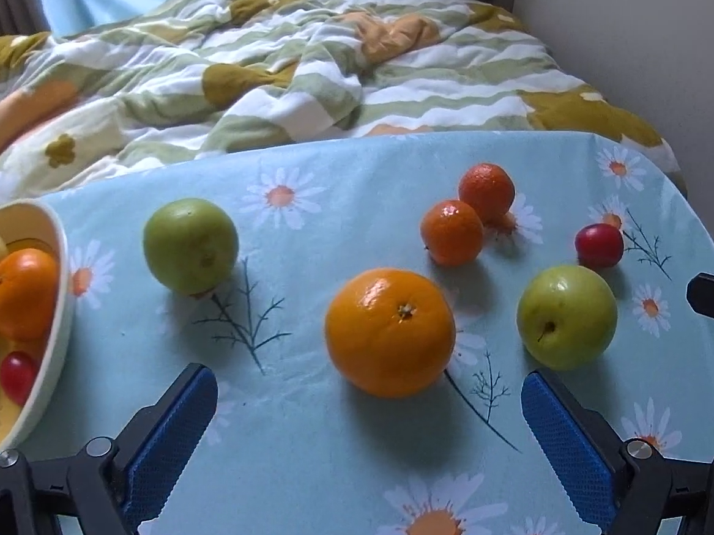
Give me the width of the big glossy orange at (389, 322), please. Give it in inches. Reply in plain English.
The estimated width of the big glossy orange at (389, 322) is 2.2in.
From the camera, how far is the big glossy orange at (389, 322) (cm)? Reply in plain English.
The big glossy orange at (389, 322) appears at a camera distance of 14.7cm.
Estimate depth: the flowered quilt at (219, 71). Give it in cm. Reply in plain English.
Looking through the camera, the flowered quilt at (219, 71) is about 55.4cm away.
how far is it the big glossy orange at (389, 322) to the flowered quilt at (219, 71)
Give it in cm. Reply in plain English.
The flowered quilt at (219, 71) lies at a distance from the big glossy orange at (389, 322) of about 60.3cm.
